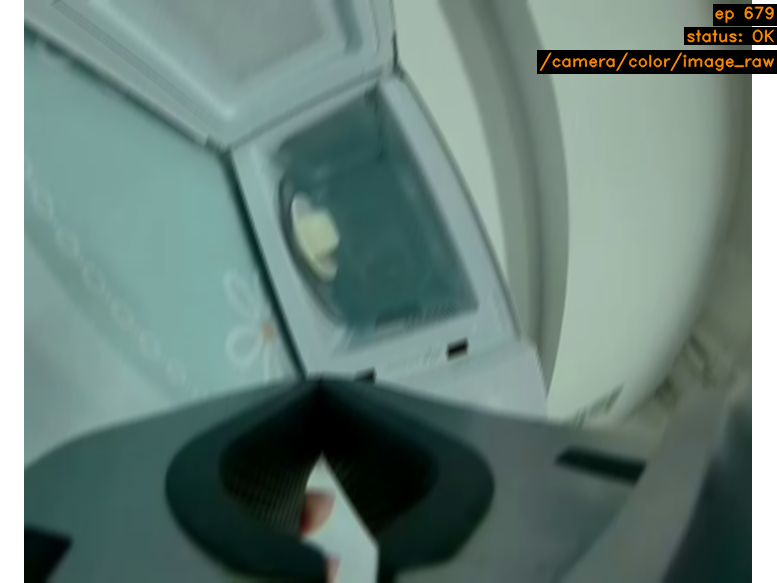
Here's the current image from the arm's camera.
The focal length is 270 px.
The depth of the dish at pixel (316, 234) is 32.4 cm.
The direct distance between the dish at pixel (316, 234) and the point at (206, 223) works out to 13.7 cm.
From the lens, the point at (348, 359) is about 29.9 cm away.
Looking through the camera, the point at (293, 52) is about 18.1 cm away.
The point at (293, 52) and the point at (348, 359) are 32.9 cm apart.
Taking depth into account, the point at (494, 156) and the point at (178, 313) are 91.2 cm apart.
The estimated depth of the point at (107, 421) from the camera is 8.7 cm.
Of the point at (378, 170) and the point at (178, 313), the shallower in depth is the point at (178, 313).
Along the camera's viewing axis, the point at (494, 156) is 78.2 cm out.
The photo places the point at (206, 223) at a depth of 22.2 cm.
